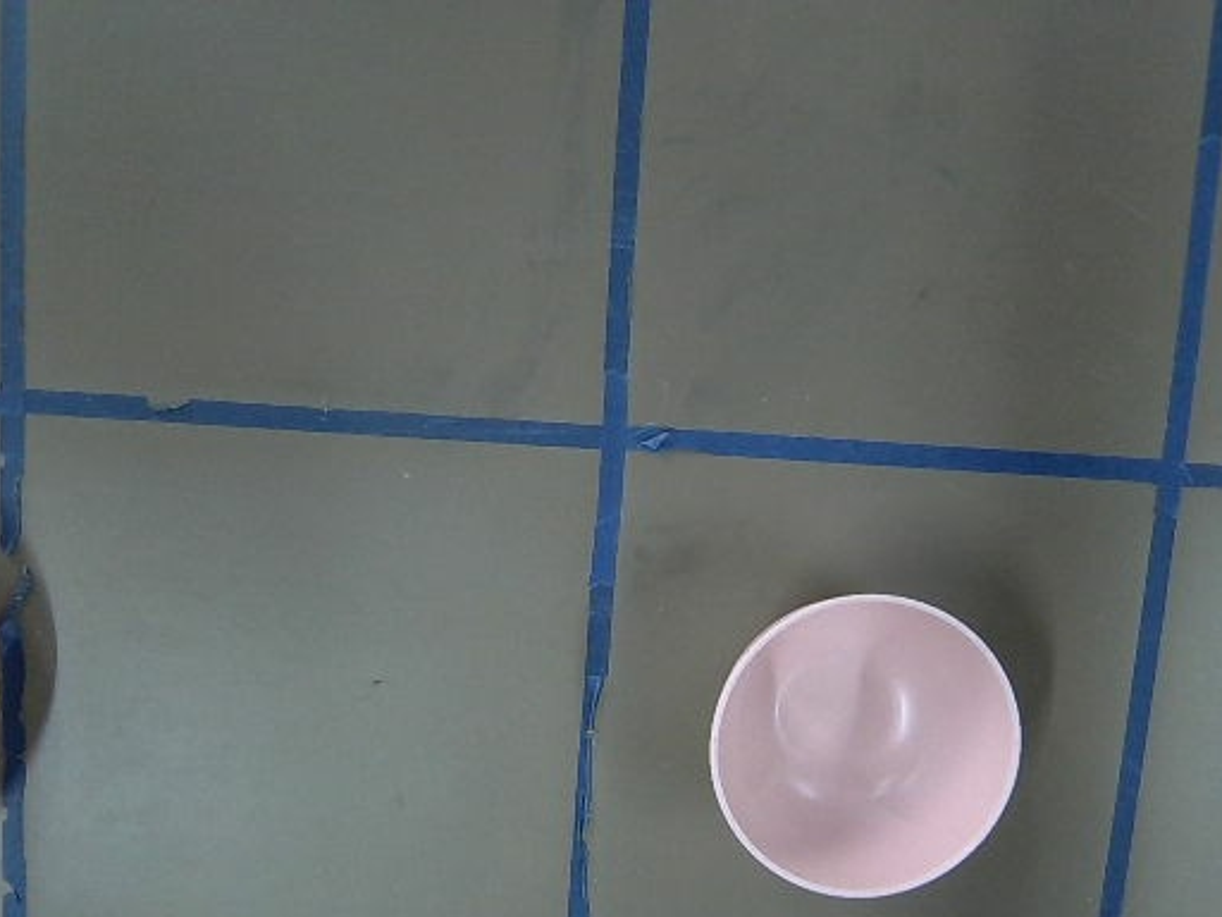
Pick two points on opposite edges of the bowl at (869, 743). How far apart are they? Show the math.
Physical size ~ 11.8 cm
Edge pixels: (866, 595), (866, 896)
Apparent size = 896 - 595 = 301 px
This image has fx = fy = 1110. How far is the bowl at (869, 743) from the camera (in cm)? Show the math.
Distance from the camera = focal length * physical size / apparent size = 1110 * 11.8 / 301 = 43.5 cm
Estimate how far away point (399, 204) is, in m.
0.441
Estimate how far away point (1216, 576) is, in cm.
47.4
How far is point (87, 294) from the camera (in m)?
0.442
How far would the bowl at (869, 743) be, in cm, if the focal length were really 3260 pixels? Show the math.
Distance from the camera = focal length * physical size / apparent size = 3260 * 11.8 / 301 = 127.8 cm
